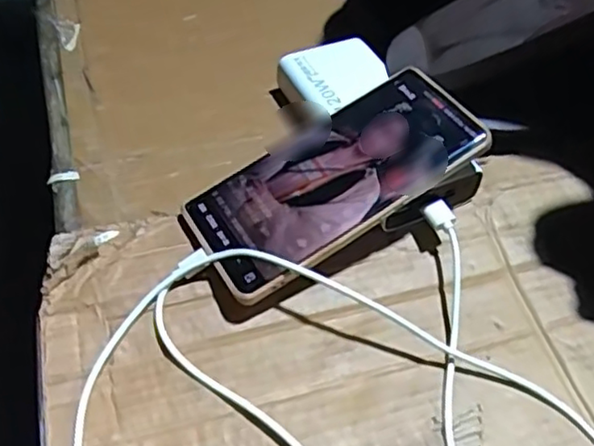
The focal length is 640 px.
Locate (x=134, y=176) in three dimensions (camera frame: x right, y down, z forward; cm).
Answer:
(-9.9, -2.8, 39.3)

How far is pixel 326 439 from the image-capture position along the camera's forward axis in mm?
308

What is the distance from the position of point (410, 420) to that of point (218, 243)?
0.134 m

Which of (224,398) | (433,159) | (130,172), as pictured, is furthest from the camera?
(130,172)

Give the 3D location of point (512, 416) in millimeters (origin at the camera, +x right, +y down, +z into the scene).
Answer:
(106, 95, 318)

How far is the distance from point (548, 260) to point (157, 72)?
29.2 centimetres

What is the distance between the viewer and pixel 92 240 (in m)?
0.352

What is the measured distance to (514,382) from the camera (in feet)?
1.083

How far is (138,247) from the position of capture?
356 millimetres

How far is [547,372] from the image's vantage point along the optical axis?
33.6 cm

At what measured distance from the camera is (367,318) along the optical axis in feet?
1.143

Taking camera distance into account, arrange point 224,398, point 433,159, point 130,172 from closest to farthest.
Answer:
1. point 224,398
2. point 433,159
3. point 130,172

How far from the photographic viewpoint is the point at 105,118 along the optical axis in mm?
430

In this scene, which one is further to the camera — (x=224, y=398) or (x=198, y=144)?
(x=198, y=144)

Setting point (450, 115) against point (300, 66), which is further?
point (300, 66)

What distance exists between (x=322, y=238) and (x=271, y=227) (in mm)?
29

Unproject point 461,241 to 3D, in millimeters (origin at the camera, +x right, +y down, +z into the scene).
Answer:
(96, 11, 374)

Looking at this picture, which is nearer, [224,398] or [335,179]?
[224,398]

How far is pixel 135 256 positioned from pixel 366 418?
14.8cm

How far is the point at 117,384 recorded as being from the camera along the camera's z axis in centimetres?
31.9

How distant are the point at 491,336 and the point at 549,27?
0.576 feet

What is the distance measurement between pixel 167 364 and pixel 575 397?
0.207 meters

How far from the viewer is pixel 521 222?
0.389 metres
